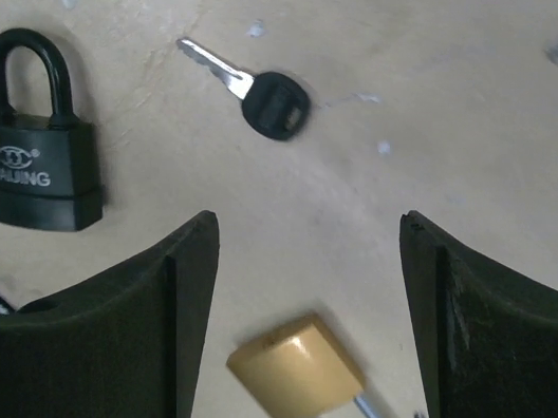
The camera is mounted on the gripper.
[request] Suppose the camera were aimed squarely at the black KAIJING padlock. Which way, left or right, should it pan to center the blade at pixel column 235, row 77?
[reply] right
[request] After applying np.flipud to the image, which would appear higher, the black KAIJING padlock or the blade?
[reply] the black KAIJING padlock
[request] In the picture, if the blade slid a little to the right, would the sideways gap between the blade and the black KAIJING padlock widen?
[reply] yes
